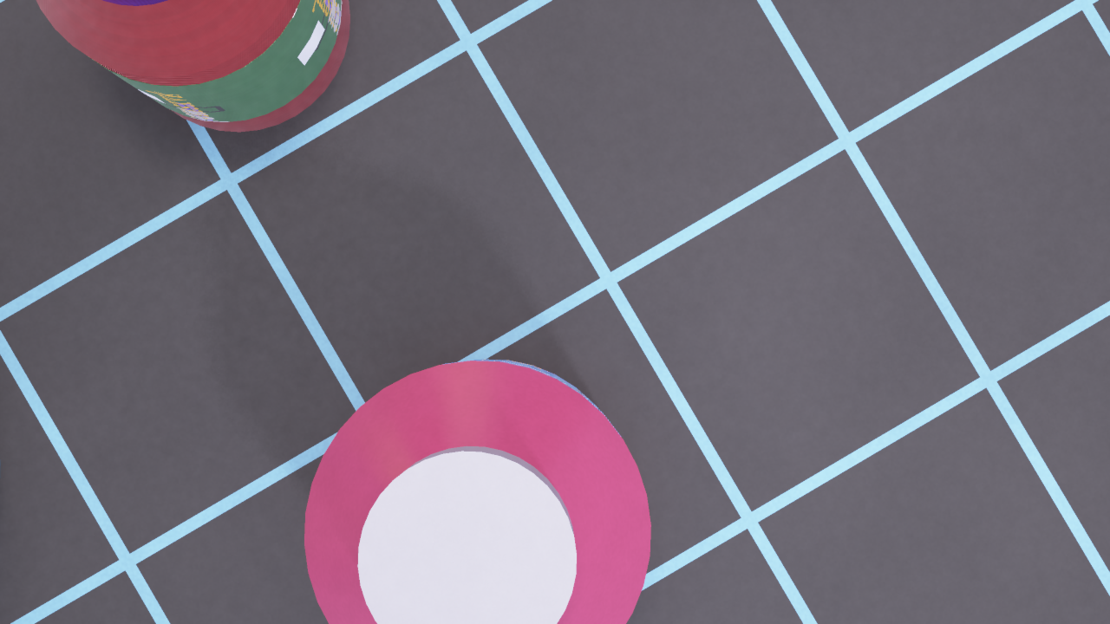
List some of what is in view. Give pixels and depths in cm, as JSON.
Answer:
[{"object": "bottle", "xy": [478, 505], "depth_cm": 22.9}]

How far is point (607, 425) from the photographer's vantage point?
0.26 m

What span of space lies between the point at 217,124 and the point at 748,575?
0.460 ft

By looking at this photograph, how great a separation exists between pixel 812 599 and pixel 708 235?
0.253 ft

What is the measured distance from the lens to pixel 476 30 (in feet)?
1.12

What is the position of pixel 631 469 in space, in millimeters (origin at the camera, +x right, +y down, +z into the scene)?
(12, 25, 261)

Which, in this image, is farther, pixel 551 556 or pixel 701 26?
pixel 701 26

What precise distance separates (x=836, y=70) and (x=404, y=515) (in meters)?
0.16

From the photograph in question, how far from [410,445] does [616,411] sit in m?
0.10

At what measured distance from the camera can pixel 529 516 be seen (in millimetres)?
229

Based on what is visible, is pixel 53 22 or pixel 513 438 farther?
pixel 53 22

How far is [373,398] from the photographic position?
0.26 m

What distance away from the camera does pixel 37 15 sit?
34.2cm

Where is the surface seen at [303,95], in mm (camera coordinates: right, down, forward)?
(-50, -43, 330)

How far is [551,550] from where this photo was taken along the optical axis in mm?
229

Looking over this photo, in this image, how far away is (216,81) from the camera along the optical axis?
0.28 meters

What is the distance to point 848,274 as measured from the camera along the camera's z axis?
1.120 feet

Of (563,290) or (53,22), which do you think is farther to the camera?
(563,290)
